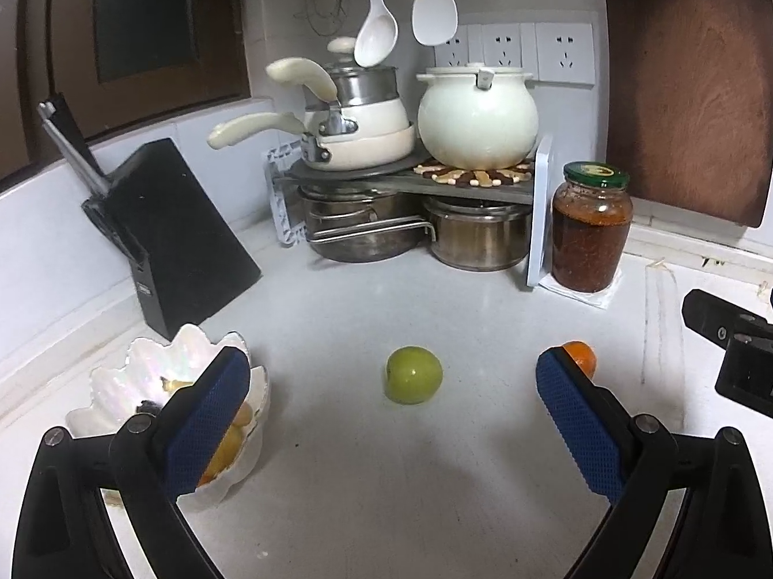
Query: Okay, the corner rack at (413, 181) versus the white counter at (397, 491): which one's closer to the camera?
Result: It's the white counter.
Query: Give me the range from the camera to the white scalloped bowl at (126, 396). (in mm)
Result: Somewhere near 244 millimetres.
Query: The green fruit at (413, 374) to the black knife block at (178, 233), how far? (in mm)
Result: It comes to 302 millimetres.
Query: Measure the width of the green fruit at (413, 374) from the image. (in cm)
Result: 4.9 centimetres, roughly.
